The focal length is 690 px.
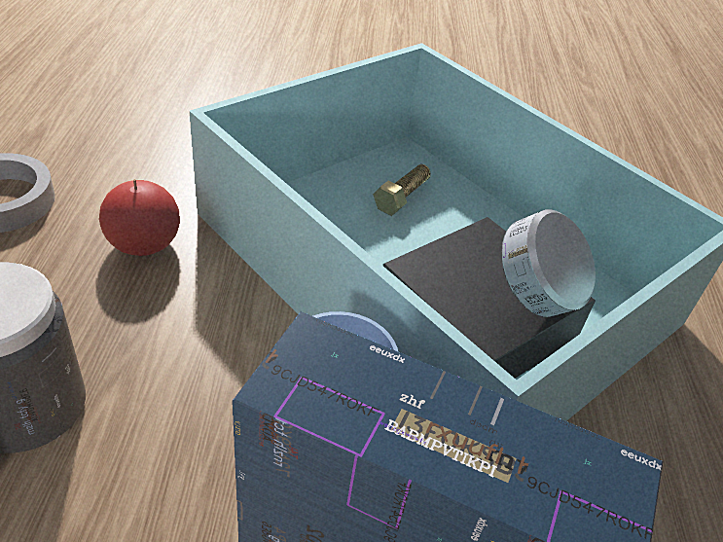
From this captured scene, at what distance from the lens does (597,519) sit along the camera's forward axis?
0.274 metres

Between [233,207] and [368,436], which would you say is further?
[233,207]

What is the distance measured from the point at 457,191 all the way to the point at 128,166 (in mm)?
368

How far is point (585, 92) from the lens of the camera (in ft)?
3.315

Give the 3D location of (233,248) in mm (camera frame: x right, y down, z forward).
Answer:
(-127, -22, 684)

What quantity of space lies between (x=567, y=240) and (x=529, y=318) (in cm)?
7.1

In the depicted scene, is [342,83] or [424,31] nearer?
[342,83]

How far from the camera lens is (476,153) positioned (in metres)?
0.784

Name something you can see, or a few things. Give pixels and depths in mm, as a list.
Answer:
- bolt (400,191): 729 mm
- can (548,264): 541 mm

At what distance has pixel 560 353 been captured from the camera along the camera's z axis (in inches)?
18.18

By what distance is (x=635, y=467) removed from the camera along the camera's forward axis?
293 mm

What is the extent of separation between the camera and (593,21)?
1.214 m

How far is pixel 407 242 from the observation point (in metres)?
0.714

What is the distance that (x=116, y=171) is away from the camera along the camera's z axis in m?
0.758

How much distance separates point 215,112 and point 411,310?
0.965ft

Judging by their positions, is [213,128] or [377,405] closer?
[377,405]

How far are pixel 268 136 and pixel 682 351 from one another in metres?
0.454

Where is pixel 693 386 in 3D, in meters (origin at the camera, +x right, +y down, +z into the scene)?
(0.295, 0.103, 0.612)
